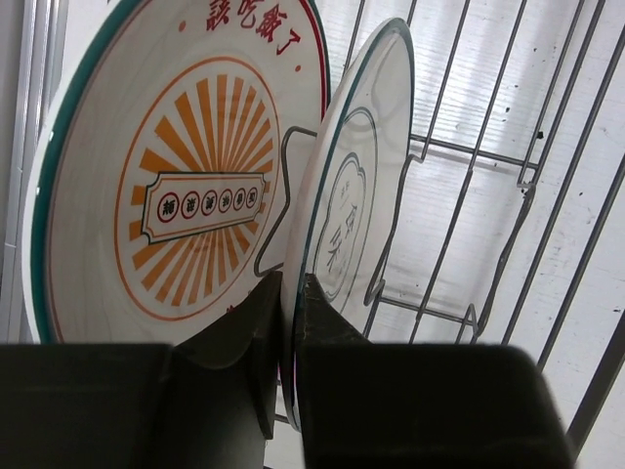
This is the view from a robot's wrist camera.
Please tell me the depth of the spot at (x=201, y=71) as seen from the camera.
Answer: The spot at (x=201, y=71) appears at a camera distance of 0.145 m.
Depth-wise, which is further back, the spot at (x=287, y=444) or the spot at (x=109, y=278)?
Answer: Of the two, the spot at (x=287, y=444) and the spot at (x=109, y=278), the farther is the spot at (x=287, y=444).
How far into the scene is the spot at (x=110, y=304), counting from the camera?
Answer: In this image, the depth of the spot at (x=110, y=304) is roughly 0.133 m.
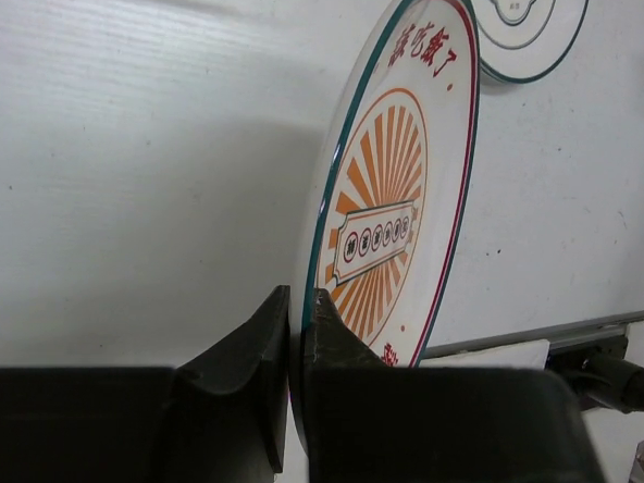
Please tell me the depth of the spot at (x=246, y=357) as seen from the camera.
Answer: The spot at (x=246, y=357) appears at a camera distance of 0.084 m.
Depth-wise, which is further back, the spot at (x=339, y=248) or the spot at (x=14, y=250)?
Answer: Of the two, the spot at (x=339, y=248) and the spot at (x=14, y=250), the farther is the spot at (x=14, y=250).
How far into the scene is the spot at (x=606, y=456), counting from the camera?
Answer: In this image, the depth of the spot at (x=606, y=456) is roughly 0.671 m.
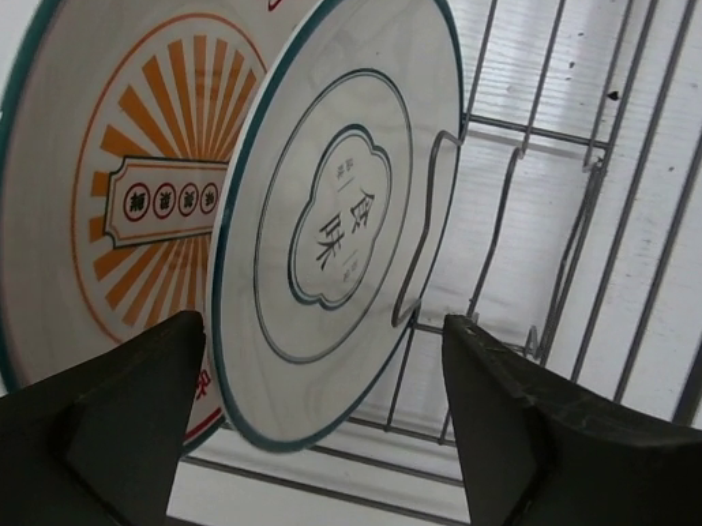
Please tell me the depth of the spot at (x=98, y=444) as seen from the camera.
Answer: The spot at (x=98, y=444) appears at a camera distance of 0.086 m.
Depth-wise, which is further back, the spot at (x=372, y=323) or the spot at (x=262, y=491)?
Answer: Of the two, the spot at (x=372, y=323) and the spot at (x=262, y=491), the farther is the spot at (x=262, y=491).
How far into the scene is the spot at (x=442, y=508), counting from the camera?
Answer: In this image, the depth of the spot at (x=442, y=508) is roughly 0.326 m.
